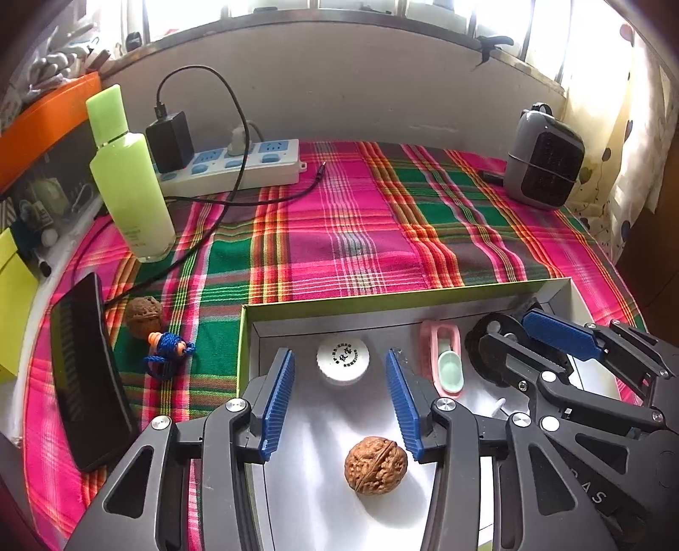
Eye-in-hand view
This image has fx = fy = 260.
Query: Compute the depth of the point at (455, 224) in camera coordinates.
Result: 23.0 centimeters
Query: Compute the depth of the point at (274, 85) in camera coordinates.
Result: 31.2 centimeters
Query: Compute the depth of the point at (535, 389) in camera coordinates.
Result: 8.0 centimeters
